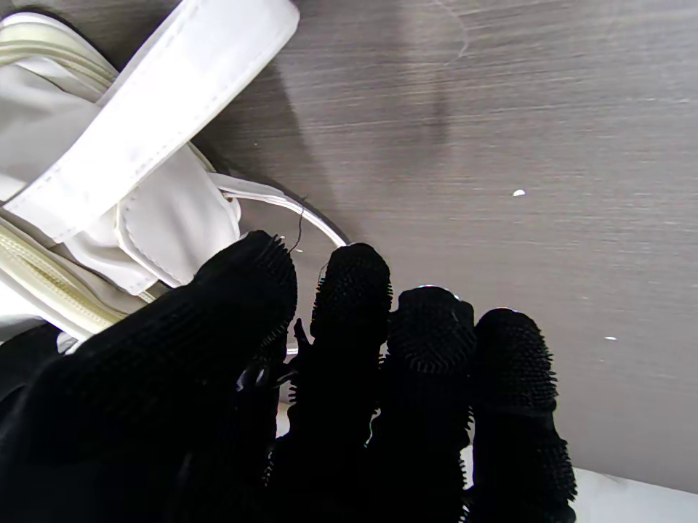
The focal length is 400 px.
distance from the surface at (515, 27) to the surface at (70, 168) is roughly 139 mm
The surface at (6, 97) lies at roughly 141 mm from the camera.
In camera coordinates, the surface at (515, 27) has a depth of 122 mm.
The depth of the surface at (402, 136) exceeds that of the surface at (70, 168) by 45 mm.
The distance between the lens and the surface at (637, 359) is 253 mm.
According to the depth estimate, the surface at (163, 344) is 63 mm from the camera.
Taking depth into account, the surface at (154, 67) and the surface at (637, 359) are 288 mm apart.
